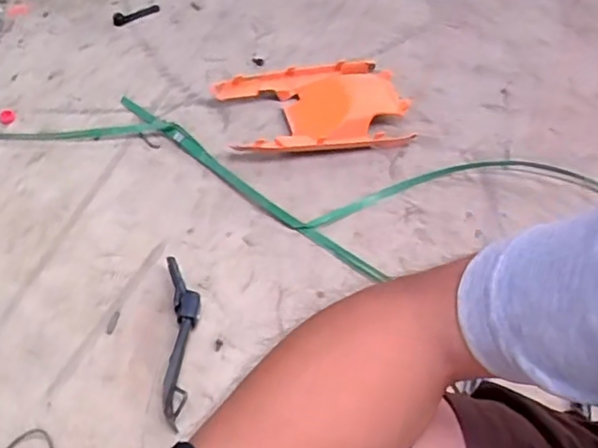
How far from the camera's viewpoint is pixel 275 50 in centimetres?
140.5

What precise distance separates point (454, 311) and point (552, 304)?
1.90 inches

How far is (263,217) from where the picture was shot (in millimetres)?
1042

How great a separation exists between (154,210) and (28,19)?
2.375 ft

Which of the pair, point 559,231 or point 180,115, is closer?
point 559,231

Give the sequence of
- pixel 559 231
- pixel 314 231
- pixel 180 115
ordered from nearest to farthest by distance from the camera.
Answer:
pixel 559 231
pixel 314 231
pixel 180 115

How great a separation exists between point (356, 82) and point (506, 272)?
41.33 inches

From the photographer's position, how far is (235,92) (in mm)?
1234

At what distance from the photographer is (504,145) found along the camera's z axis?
1224 mm

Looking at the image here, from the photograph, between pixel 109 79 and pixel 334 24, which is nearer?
pixel 109 79

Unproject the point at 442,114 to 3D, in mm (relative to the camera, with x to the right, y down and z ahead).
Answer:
(295, -229, 1276)

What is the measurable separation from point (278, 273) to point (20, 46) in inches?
34.47

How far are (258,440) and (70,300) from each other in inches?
28.51

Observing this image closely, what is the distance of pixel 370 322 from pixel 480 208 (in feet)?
2.759

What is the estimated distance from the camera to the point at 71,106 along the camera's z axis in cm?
123.3

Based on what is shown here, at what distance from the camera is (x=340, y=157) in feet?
3.805

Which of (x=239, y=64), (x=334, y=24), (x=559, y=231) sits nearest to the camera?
(x=559, y=231)

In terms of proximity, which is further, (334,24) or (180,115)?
(334,24)

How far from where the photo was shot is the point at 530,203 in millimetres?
1106

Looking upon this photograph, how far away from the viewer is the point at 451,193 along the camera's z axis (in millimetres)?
1117

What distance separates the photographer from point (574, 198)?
1.114 m

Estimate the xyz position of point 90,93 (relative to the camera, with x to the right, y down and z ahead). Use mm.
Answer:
(-453, -283, 1261)

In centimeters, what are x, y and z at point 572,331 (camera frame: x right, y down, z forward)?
(11.8, 4.7, 26.8)
